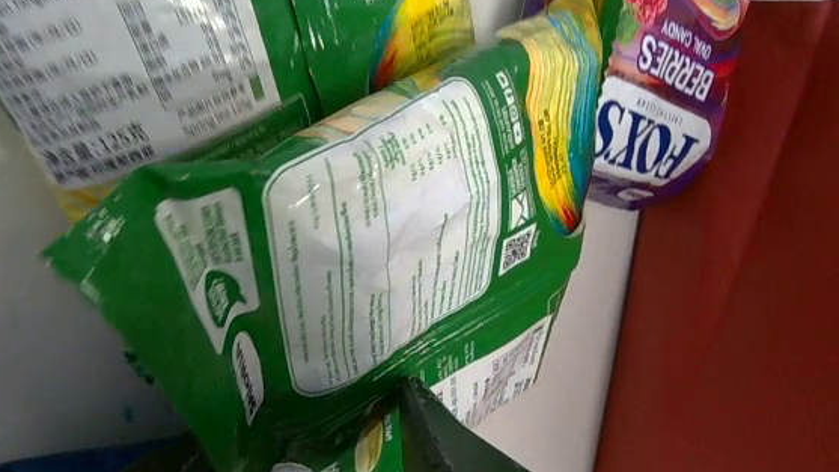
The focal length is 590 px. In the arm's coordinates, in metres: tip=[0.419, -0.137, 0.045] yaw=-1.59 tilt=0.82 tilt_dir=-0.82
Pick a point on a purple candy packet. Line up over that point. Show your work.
Purple candy packet: pixel (674, 12)
Where the gripper would land: (334, 382)
Offset right in the picture ~ 0.143 m
Offset up in the picture ~ 0.098 m
Picture right, in the arm's axes = (cos(yaw), sin(yaw)) = (cos(-1.59), sin(-1.59)) = (-0.019, -1.000)
Picture up, in the arm's axes = (-sin(yaw), cos(yaw)) = (1.000, -0.019)
Move = offset right * picture right + offset up * picture up = 0.143 * (-0.019, -1.000) + 0.098 * (1.000, -0.019) = (0.095, -0.145) m
Goal = tip + move = (0.419, -0.137) + (0.095, -0.145) = (0.514, -0.282) m
Distance to move = sqrt(0.095**2 + (-0.145)**2) = 0.173 m
Lined up before moving (within 0.02 m)? 0.173 >= 0.02, so no
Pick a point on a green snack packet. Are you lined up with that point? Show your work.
Green snack packet: pixel (134, 42)
Where the gripper would land: (334, 382)
Offset right in the picture ~ -0.041 m
Offset up in the picture ~ 0.077 m
Picture right, in the arm's axes = (cos(yaw), sin(yaw)) = (cos(-1.59), sin(-1.59)) = (-0.019, -1.000)
Picture up, in the arm's axes = (-sin(yaw), cos(yaw)) = (1.000, -0.019)
Move = offset right * picture right + offset up * picture up = -0.041 * (-0.019, -1.000) + 0.077 * (1.000, -0.019) = (0.078, 0.040) m
Goal = tip + move = (0.419, -0.137) + (0.078, 0.040) = (0.497, -0.097) m
Distance to move = sqrt(0.078**2 + 0.040**2) = 0.088 m
Lined up (within 0.02 m)? 0.088 >= 0.02, so no
